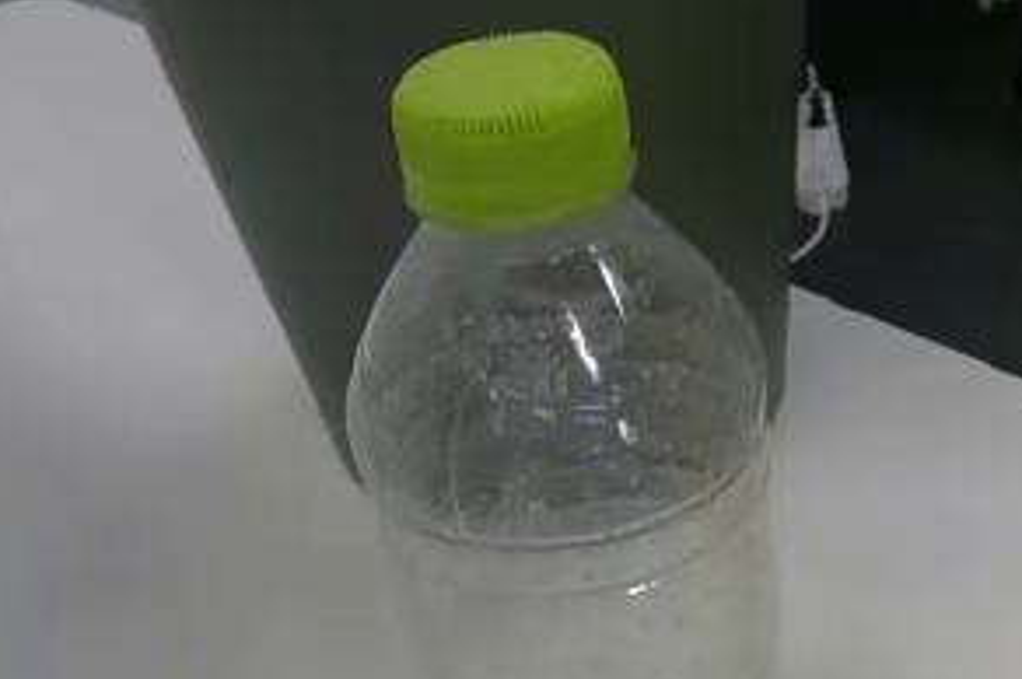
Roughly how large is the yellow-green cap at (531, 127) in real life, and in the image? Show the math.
Actual span ≈ 3.0 cm
Endpoints: (399, 154), (625, 109)
Span in pixels = sqrt((625 - 399)^2 + (154 - 109)^2) = 230 px
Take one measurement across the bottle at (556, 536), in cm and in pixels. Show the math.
Actual span ≈ 5.9 cm
Endpoints: (387, 542), (765, 529)
Span in pixels = sqrt((765 - 387)^2 + (542 - 529)^2) = 378 px
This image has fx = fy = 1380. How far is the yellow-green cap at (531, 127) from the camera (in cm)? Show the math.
Depth = focal length * actual span / span in pixels = 1380 * 3.0 / 230 = 18.0 cm
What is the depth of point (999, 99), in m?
2.235
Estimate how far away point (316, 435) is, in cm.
47.3
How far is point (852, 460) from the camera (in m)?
0.437
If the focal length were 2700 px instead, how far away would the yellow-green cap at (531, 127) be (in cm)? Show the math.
Depth = focal length * actual span / span in pixels = 2700 * 3.0 / 230 = 35.2 cm
